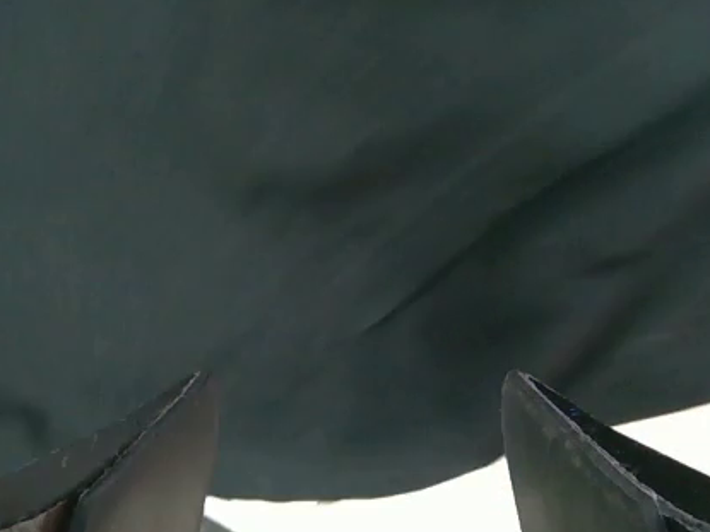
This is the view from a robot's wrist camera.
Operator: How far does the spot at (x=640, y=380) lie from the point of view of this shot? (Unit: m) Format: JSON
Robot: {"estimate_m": 0.207}
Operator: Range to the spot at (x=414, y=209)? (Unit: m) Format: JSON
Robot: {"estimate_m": 0.198}
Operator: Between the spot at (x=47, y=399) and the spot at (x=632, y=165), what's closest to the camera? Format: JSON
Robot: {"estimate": "spot at (x=632, y=165)"}
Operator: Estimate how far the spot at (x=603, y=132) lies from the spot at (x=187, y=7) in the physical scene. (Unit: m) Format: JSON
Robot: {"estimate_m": 0.118}
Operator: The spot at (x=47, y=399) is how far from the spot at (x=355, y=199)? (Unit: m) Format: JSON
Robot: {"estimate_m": 0.151}
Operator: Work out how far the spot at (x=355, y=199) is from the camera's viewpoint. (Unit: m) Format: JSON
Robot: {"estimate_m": 0.200}
